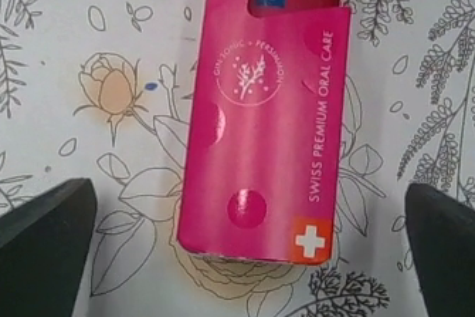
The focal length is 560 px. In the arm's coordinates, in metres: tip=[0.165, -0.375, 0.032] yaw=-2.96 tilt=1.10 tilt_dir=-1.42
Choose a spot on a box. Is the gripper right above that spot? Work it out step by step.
Box: pixel (277, 51)
Spot straight below the gripper: (248, 194)
Error right in the picture ≈ 0.006 m
Error up in the picture ≈ 0.030 m
Picture right, in the arm's axes = (cos(yaw), sin(yaw)) = (cos(-2.96), sin(-2.96)) = (-0.984, -0.181)
Picture up, in the arm's axes = (-sin(yaw), cos(yaw)) = (0.181, -0.984)
Move = error right · picture right + error up · picture up = 0.006 · (-0.984, -0.181) + 0.030 · (0.181, -0.984) = (0.000, -0.031) m
New position = tip + move = (0.165, -0.375) + (0.000, -0.031) = (0.165, -0.406) m
Distance to move = √(0.000² + (-0.031)²) = 0.031 m
Lined up (within 0.02 m)? 0.031 ≥ 0.02, so no
